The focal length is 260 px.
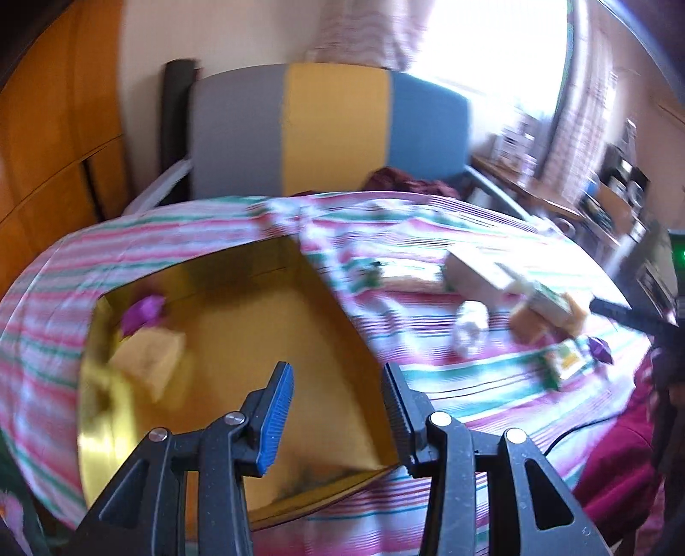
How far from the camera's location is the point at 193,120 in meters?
0.725

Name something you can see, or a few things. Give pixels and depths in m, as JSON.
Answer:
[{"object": "purple wrapper", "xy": [143, 312], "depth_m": 0.237}, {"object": "striped bedspread", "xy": [470, 385], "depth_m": 0.245}]

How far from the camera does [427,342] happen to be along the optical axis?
0.283 metres

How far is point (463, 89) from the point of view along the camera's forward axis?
0.922 metres

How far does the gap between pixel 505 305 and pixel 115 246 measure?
714 mm

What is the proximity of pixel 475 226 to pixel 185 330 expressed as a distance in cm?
57.5

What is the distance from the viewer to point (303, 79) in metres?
0.701

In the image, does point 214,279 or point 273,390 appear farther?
point 214,279

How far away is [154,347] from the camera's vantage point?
215 mm

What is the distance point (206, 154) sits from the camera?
0.807 m

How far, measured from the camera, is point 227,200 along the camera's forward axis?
470 mm

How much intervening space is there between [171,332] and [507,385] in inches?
15.71

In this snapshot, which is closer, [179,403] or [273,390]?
[273,390]

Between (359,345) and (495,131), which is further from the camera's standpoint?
(495,131)

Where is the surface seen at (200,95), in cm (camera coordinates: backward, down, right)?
(-67.6, -77.1, -51.8)

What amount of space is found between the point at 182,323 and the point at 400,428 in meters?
0.284

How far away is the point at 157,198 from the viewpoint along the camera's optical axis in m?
0.619

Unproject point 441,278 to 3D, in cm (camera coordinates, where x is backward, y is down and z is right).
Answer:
(-33.8, -2.6, 14.3)
